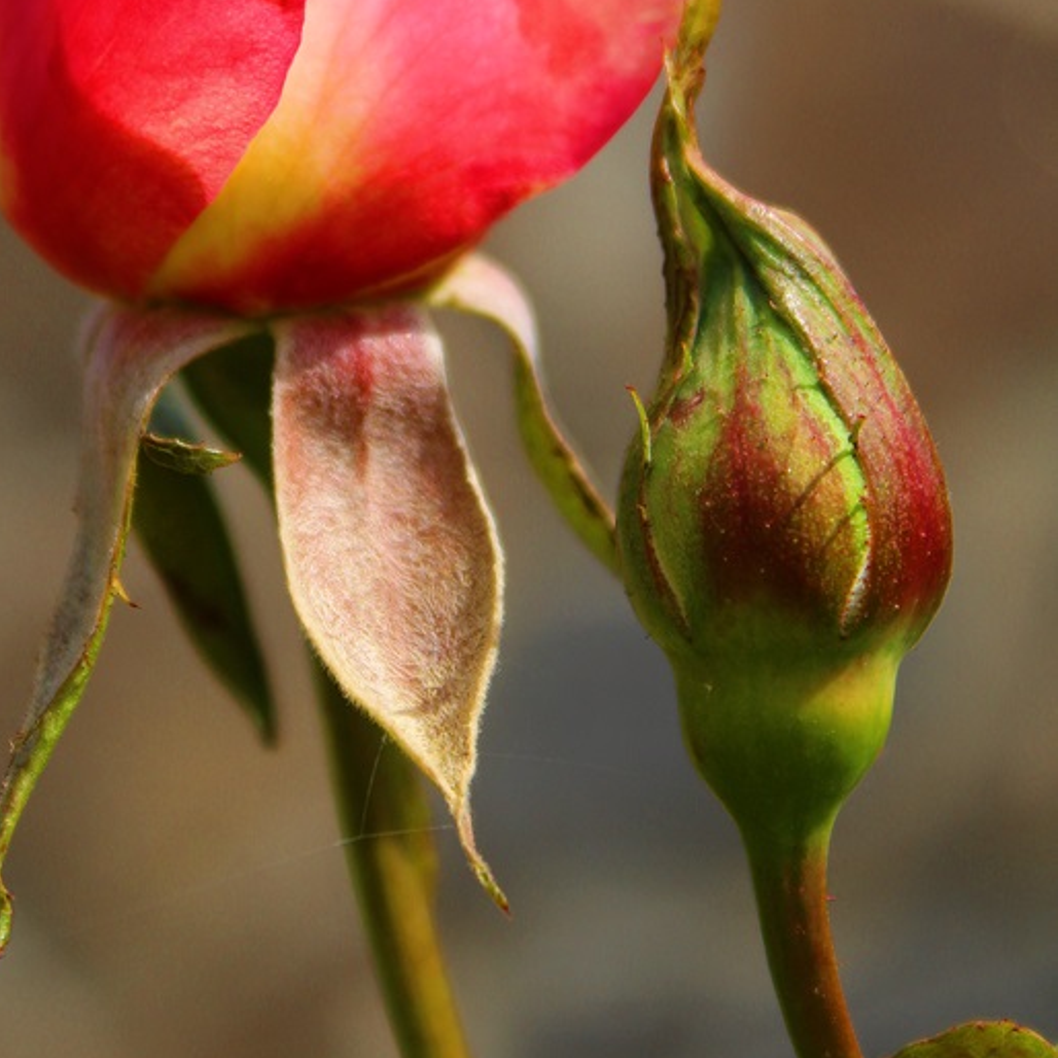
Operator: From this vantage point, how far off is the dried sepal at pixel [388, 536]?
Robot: 125 mm.
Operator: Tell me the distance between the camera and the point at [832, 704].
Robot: 113 mm.
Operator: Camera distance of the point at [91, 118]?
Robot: 123 mm.
